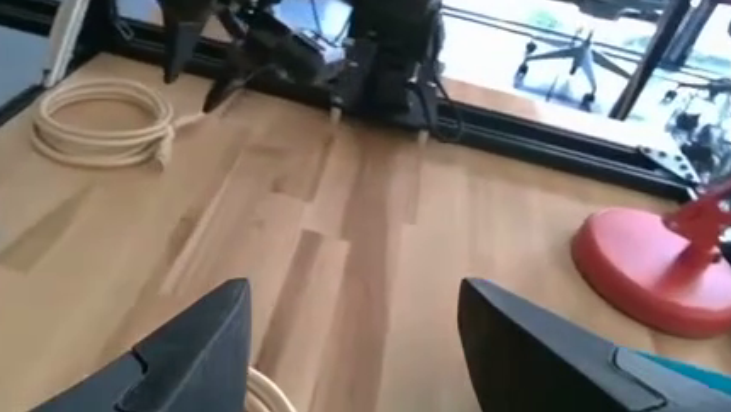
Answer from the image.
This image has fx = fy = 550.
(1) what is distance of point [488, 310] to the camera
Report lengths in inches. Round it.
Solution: about 4 inches
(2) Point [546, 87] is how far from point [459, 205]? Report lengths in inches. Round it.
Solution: about 114 inches
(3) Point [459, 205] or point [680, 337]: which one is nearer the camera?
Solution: point [680, 337]
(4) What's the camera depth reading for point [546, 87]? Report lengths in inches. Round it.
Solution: about 128 inches
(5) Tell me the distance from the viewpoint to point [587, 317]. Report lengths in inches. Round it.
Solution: about 20 inches
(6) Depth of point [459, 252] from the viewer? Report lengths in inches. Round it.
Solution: about 21 inches
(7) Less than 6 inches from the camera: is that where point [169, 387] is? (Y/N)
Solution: Y
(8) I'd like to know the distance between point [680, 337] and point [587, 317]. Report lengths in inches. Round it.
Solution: about 3 inches
